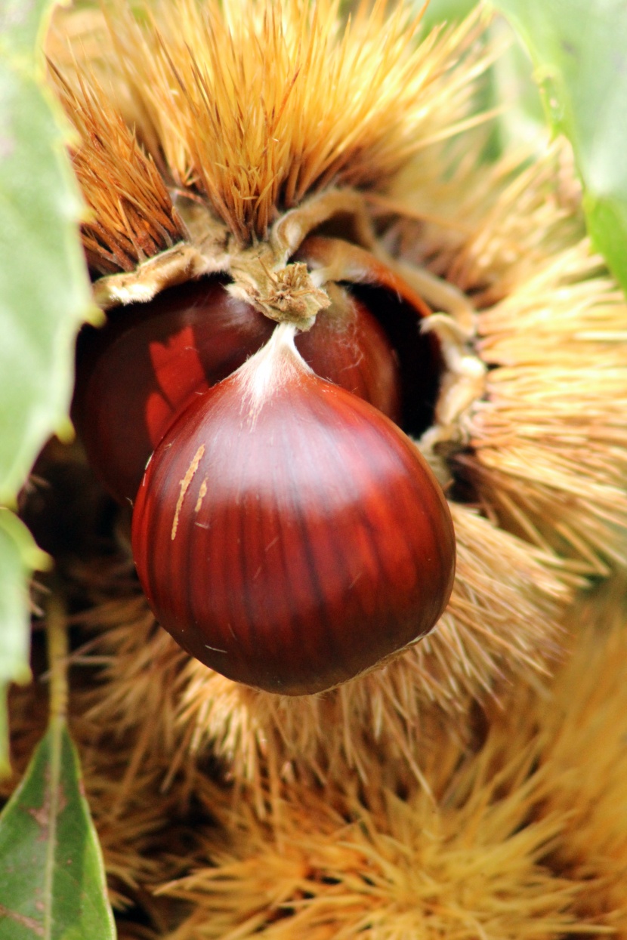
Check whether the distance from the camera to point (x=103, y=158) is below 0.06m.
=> no
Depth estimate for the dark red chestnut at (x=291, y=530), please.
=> 0.115m
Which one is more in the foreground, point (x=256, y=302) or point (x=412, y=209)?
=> point (x=256, y=302)
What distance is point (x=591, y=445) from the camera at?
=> 0.146m
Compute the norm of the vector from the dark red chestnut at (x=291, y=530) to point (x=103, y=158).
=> 0.041m
